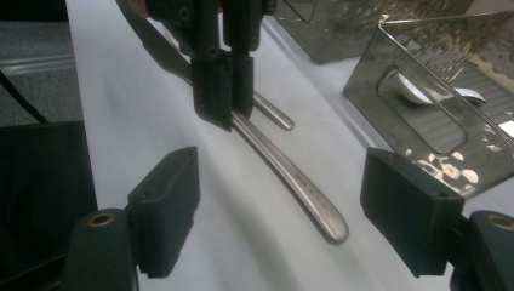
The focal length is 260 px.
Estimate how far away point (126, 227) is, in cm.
6.1
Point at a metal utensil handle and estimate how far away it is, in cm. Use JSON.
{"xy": [327, 216], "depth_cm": 13.2}
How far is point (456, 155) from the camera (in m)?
0.20
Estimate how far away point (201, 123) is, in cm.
22.4
